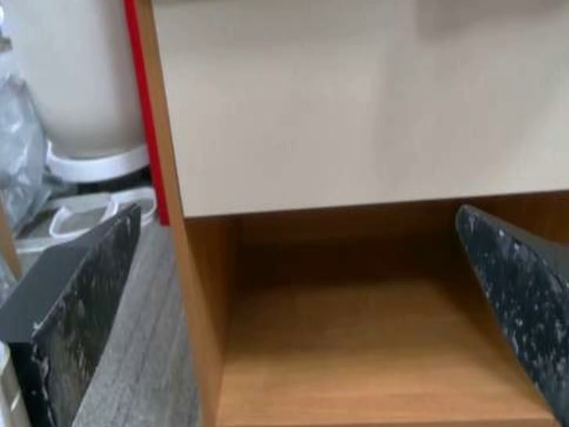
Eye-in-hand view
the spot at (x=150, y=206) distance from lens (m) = 0.94
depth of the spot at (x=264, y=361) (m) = 0.49
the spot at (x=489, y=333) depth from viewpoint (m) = 0.51
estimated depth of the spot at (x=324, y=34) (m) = 0.27
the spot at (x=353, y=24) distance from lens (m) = 0.27
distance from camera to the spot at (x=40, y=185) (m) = 0.90
